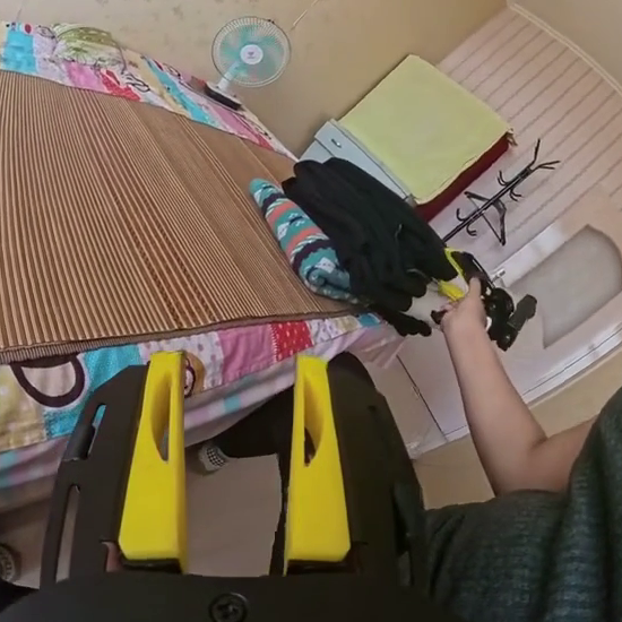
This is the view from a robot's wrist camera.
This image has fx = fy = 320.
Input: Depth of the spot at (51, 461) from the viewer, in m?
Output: 0.227
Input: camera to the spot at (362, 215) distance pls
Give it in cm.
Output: 69.9
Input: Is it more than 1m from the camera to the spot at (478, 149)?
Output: yes
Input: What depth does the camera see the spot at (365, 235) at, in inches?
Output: 27.1
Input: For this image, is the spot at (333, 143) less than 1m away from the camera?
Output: no
